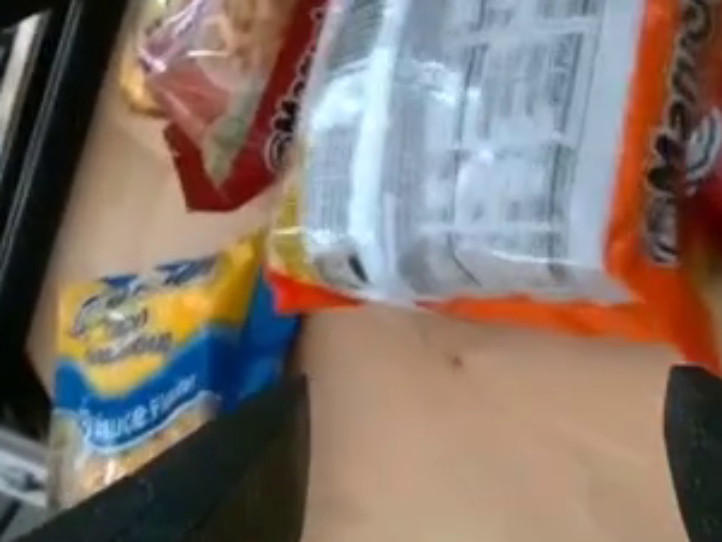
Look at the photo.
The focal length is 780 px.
From the camera, how far is the orange packet at column 489, row 83? If something is missing from the image, reply "skip".
=> About 149 millimeters from the camera.
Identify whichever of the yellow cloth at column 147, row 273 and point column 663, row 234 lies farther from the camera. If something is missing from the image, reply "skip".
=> skip
I want to know how far point column 393, row 526 is from the camera.
=> 201 millimeters from the camera.
